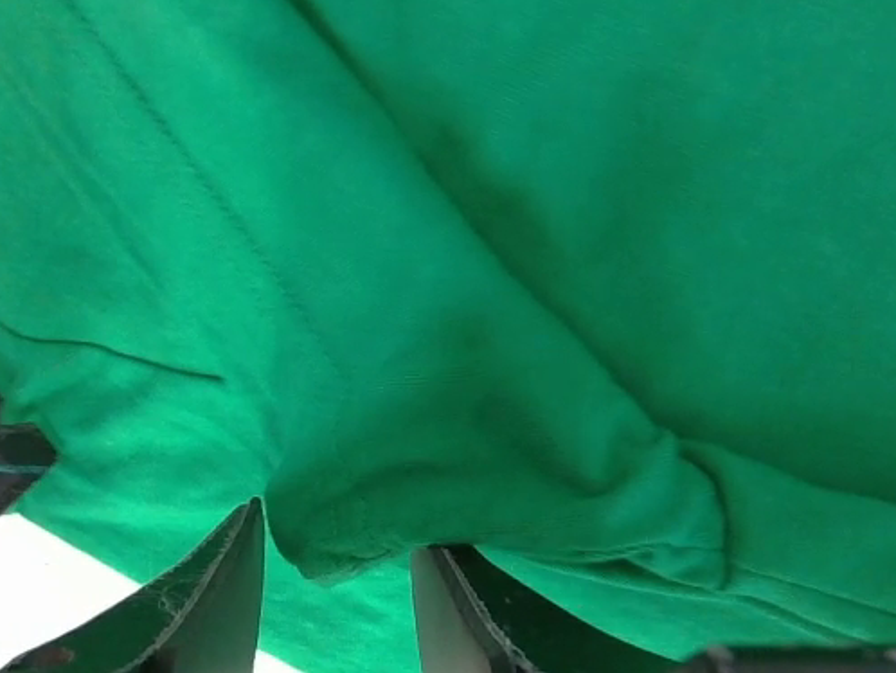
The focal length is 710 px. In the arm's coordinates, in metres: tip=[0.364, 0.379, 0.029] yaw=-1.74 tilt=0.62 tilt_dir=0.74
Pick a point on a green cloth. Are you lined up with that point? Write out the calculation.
Green cloth: pixel (537, 276)
Spot straight below the gripper: (334, 520)
Offset right in the image ≈ 0.034 m
Offset up in the image ≈ 0.058 m
Image right, in the arm's axes = (cos(yaw), sin(yaw)) = (cos(-1.74), sin(-1.74)) = (-0.168, -0.986)
Image up, in the arm's axes = (-sin(yaw), cos(yaw)) = (0.986, -0.168)
Move = offset right · image right + offset up · image up = 0.034 · (-0.168, -0.986) + 0.058 · (0.986, -0.168) = (0.051, -0.043) m
New position = tip + move = (0.364, 0.379) + (0.051, -0.043) = (0.415, 0.336) m
Distance to move = √(0.051² + (-0.043)²) = 0.067 m
Lined up (within 0.02 m)? 0.067 ≥ 0.02, so no
